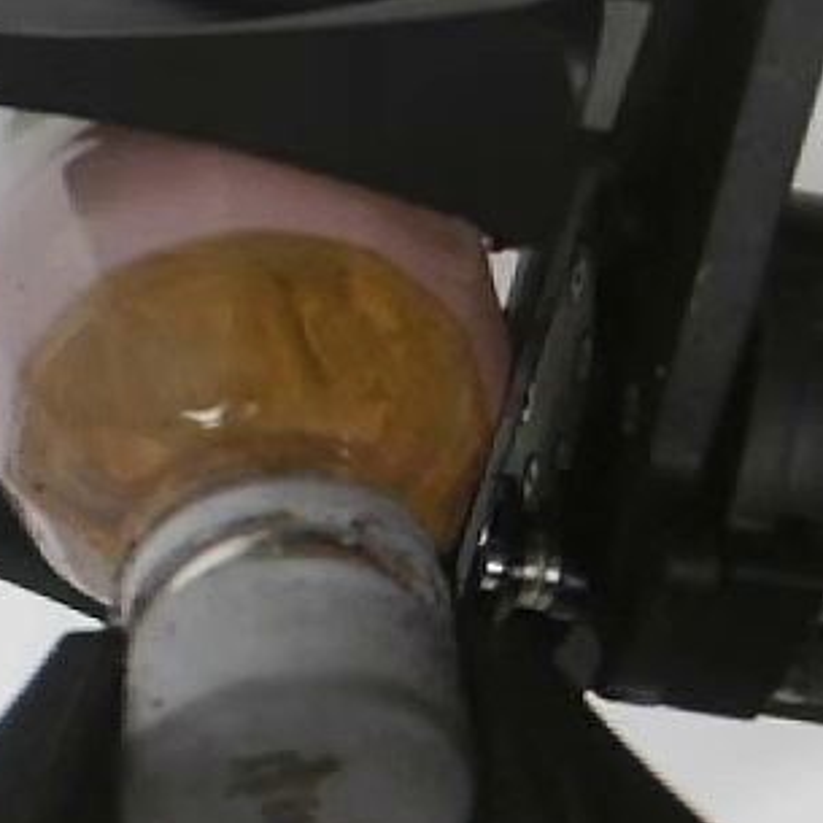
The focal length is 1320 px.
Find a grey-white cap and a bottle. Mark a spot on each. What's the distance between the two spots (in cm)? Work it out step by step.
Grey-white cap: pixel (295, 708), depth ≈ 10.2 cm
Bottle: pixel (236, 362), depth ≈ 12.5 cm
Offset in the image plane ≈ 2.9 cm
Depth offset = 12.5 − 10.2 = 2.3 cm
Straight-line distance = √(offset in the image plane² + depth offset²) = √(2.9² + 2.3²) = 3.7 cm
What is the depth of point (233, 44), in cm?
12.1
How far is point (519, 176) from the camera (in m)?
0.12
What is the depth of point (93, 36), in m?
0.12
